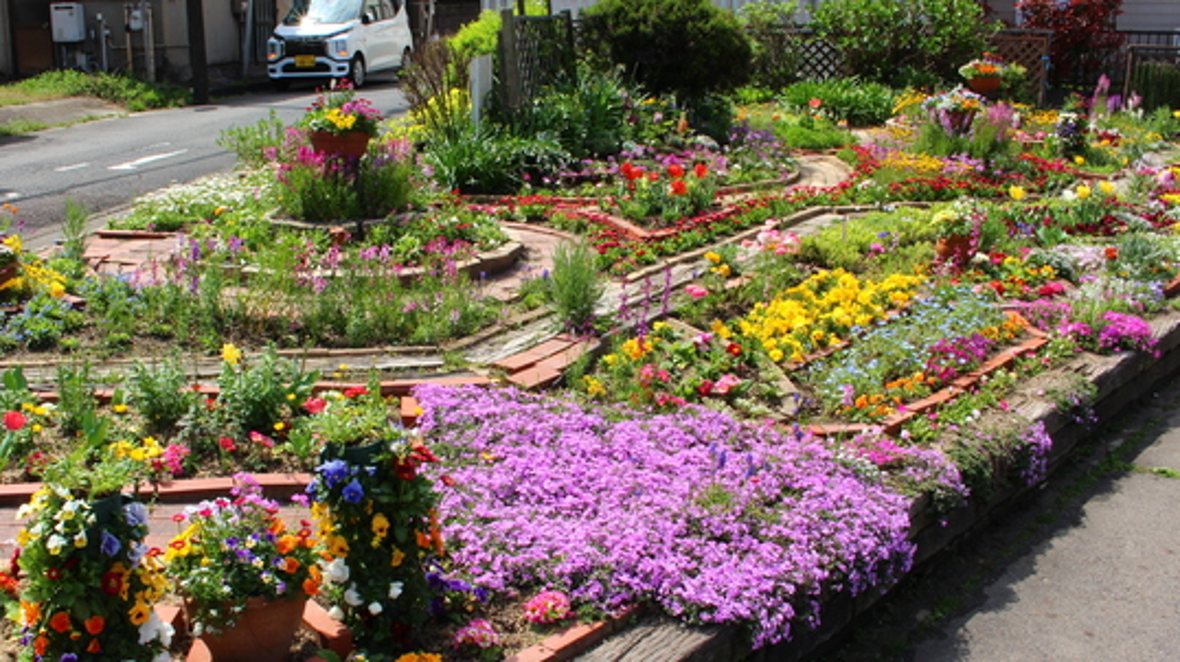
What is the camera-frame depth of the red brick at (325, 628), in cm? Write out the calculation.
Edges: (303, 610), (350, 651)
Real size across the view ≈ 17.2 cm
Apparent size = sqrt((350 - 303)^2 + (651 - 610)^2) = 62 px
Focal length ≈ 1220 px
Distance from the camera = focal length * real size / apparent size = 1220 * 17.2 / 62 = 338.5 cm
